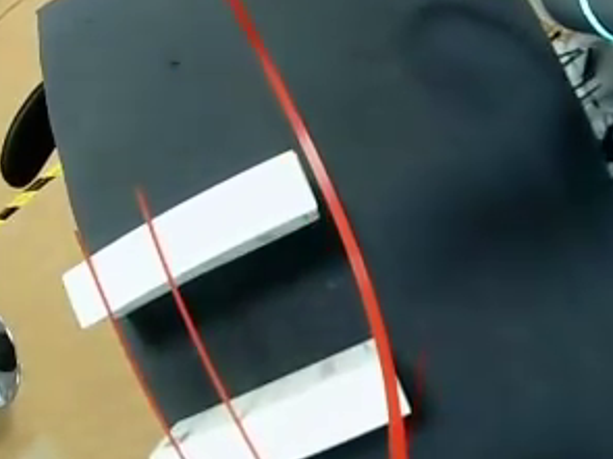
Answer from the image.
the matte black mat seen at (522, 196) camera depth: 51 centimetres
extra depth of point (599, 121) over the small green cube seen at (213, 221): Small green cube not found
point (522, 364) camera range: 50 centimetres
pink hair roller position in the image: Pink hair roller not visible
